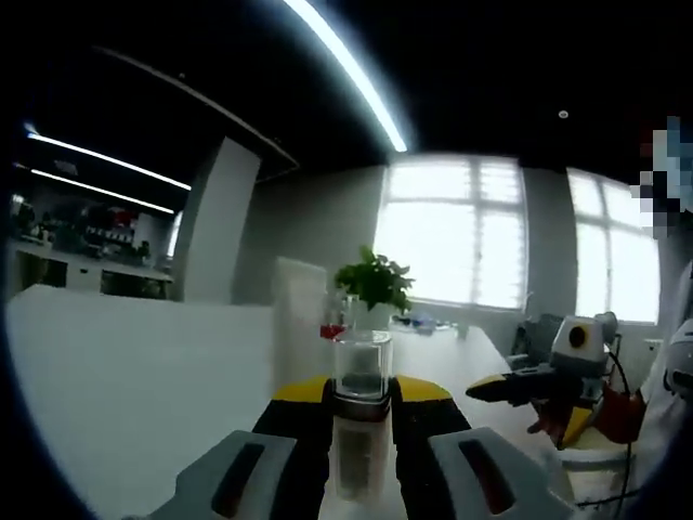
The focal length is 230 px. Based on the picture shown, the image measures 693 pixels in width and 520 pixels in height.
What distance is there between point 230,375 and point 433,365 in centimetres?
46.0

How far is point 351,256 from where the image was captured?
2.668 meters

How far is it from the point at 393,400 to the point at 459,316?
2308mm

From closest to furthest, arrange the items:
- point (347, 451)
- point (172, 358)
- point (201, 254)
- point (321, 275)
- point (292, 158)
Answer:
point (347, 451) < point (321, 275) < point (172, 358) < point (201, 254) < point (292, 158)

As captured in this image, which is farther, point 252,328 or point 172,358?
point 252,328

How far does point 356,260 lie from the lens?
263.9cm

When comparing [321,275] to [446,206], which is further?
[446,206]

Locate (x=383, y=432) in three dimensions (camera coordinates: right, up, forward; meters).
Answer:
(0.014, -0.083, 0.099)

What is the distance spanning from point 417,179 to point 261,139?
1.988 meters

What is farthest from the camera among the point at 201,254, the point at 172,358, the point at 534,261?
the point at 201,254

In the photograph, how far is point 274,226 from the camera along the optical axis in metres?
3.224

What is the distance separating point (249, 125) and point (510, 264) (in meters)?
3.273

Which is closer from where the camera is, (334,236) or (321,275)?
(321,275)

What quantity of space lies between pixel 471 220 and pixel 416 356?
6.915 feet

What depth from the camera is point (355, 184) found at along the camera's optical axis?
9.125 ft

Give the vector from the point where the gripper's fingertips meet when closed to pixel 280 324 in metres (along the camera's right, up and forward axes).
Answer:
(-0.054, 0.012, 0.039)

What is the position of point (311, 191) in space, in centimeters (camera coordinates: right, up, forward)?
(-64.5, 115.7, 305.2)

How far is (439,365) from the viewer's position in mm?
531

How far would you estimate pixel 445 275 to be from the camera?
2.288 m

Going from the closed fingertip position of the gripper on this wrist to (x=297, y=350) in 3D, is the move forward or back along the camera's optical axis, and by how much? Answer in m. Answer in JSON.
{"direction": "forward", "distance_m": 0.045}

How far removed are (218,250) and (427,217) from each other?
2.497 metres

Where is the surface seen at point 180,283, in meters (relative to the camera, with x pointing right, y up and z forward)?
(-2.041, -0.115, 2.074)

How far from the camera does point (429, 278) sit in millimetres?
2356

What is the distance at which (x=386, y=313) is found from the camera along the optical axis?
1.017m

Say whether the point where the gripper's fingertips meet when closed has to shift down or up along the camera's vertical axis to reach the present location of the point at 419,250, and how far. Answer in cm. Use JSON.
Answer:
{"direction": "up", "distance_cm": 29.6}

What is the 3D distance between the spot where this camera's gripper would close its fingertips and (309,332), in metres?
0.067

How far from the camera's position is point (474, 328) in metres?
1.419
